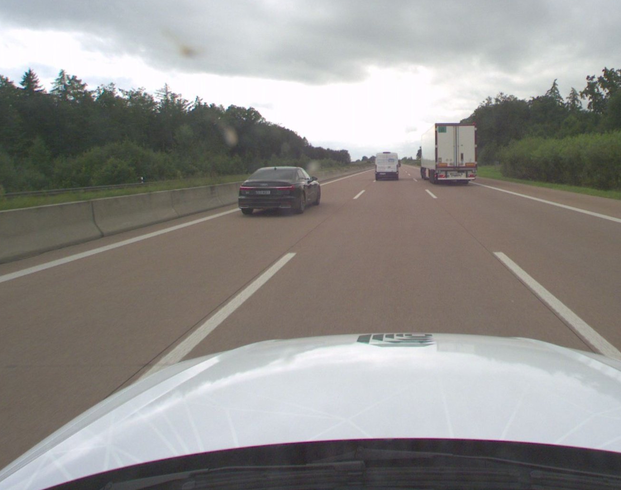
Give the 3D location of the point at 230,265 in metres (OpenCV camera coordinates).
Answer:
(-1.15, 0.26, 7.48)

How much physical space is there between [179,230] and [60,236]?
97.4 inches

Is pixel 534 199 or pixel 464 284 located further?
pixel 534 199

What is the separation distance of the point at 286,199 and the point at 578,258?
749cm

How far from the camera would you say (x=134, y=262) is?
25.9ft

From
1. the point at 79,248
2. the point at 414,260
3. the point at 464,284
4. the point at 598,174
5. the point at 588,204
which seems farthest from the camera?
the point at 598,174

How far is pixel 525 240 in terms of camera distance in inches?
325

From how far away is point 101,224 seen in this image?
11.2m

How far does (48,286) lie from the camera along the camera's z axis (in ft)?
22.0

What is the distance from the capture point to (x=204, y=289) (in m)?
6.17

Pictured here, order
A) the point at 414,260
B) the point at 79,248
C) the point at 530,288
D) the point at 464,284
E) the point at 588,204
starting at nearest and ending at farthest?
1. the point at 530,288
2. the point at 464,284
3. the point at 414,260
4. the point at 79,248
5. the point at 588,204

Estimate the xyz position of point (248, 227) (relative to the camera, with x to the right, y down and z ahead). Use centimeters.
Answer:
(-141, -48, 1169)

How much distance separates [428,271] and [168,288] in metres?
3.38

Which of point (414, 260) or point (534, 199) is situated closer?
point (414, 260)

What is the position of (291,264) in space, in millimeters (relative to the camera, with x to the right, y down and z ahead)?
(-233, 261, 7371)

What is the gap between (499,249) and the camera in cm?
759

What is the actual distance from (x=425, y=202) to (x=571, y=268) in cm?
1116

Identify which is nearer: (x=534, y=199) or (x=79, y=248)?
(x=79, y=248)

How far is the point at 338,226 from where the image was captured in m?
11.2

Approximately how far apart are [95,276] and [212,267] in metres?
1.52

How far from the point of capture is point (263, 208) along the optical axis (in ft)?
37.1

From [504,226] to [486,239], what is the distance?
183 centimetres

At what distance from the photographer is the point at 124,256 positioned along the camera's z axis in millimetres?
8547
